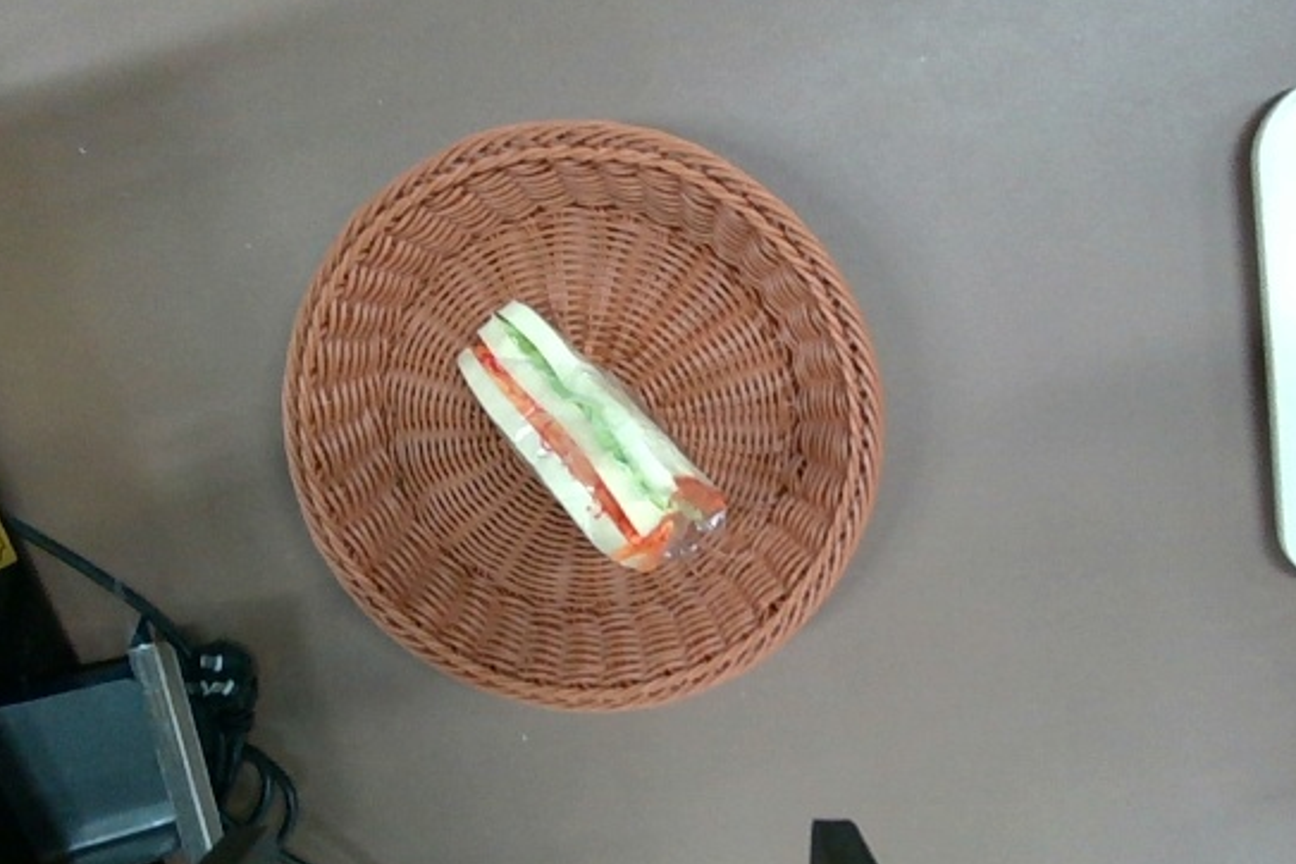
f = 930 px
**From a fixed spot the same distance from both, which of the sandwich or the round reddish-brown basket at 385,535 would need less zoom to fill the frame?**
The round reddish-brown basket.

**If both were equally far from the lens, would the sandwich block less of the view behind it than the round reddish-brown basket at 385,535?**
Yes.

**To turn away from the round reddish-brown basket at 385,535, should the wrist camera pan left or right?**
Right.

